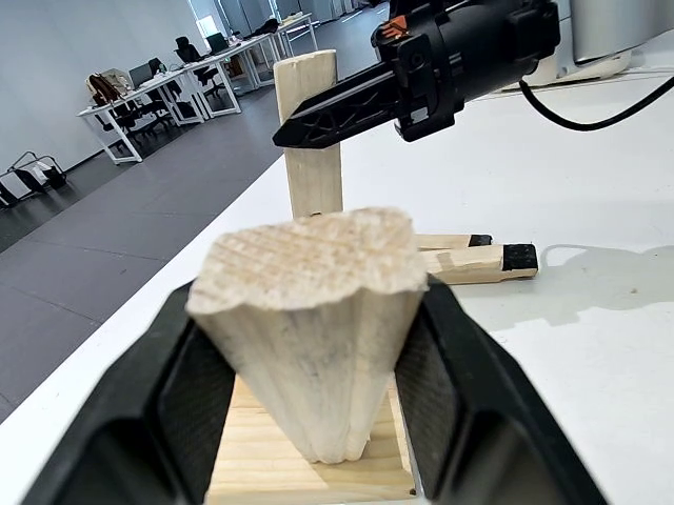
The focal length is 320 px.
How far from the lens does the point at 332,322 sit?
2.46 inches

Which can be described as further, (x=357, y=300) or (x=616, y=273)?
(x=616, y=273)

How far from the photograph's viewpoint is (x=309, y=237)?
0.070m

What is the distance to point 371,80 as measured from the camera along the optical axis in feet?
0.593

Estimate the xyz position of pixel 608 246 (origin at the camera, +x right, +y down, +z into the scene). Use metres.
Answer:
(0.251, -0.017, 0.292)

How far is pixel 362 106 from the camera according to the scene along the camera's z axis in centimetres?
18.8

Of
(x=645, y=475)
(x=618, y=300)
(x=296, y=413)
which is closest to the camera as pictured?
(x=296, y=413)

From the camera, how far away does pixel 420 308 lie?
0.069 metres

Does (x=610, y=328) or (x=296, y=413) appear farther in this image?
(x=610, y=328)

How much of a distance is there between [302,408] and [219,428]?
29 millimetres

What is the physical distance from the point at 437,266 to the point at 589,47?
18.2cm

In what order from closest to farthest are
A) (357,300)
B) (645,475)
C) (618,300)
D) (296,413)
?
(357,300)
(296,413)
(645,475)
(618,300)

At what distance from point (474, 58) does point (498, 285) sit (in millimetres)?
193

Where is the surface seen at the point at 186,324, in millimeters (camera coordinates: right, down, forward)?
(-30, 12, 65)

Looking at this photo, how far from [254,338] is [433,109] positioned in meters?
0.166

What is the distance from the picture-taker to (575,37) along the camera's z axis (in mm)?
171

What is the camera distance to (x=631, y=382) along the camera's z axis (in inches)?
8.20

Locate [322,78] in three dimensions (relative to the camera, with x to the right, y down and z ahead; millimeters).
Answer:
(-7, -112, 192)

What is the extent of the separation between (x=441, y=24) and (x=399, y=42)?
0.076ft

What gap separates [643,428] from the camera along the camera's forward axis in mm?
189

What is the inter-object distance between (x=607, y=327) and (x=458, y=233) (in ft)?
0.541

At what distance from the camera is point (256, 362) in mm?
74

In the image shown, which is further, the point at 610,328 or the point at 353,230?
the point at 610,328
